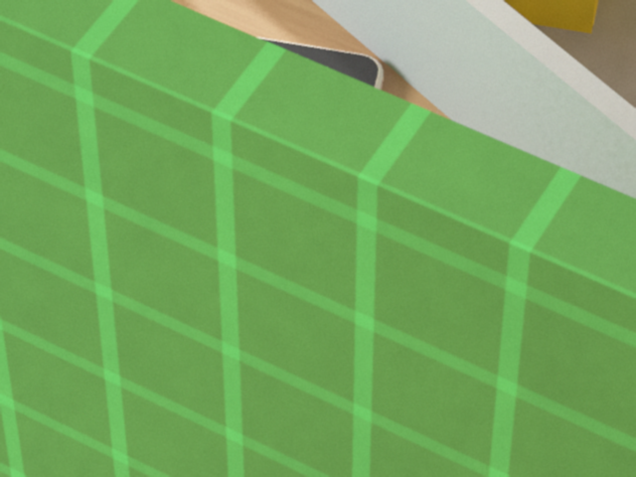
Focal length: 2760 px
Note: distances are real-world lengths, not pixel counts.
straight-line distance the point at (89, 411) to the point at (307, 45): 0.565m
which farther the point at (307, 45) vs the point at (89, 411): the point at (307, 45)
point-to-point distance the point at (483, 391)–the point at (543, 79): 0.556m
